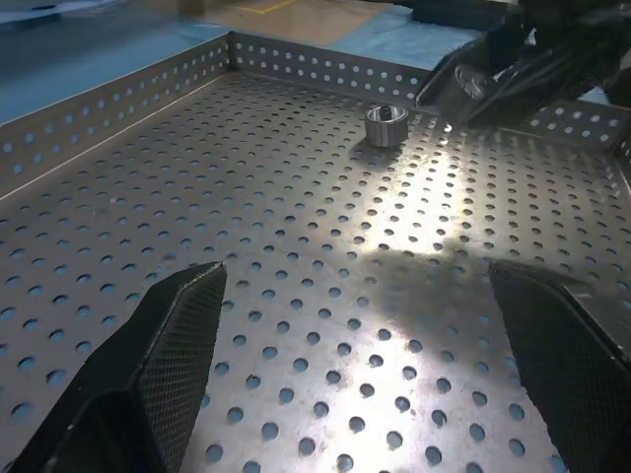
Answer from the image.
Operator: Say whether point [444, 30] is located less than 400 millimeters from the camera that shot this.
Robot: No
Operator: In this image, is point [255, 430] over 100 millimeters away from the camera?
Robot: Yes
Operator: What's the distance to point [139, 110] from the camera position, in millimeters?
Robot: 321 millimeters
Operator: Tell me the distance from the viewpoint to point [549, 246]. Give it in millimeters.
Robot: 240 millimeters
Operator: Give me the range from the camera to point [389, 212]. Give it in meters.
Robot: 0.257 meters
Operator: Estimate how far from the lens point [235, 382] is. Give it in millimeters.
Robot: 161 millimeters
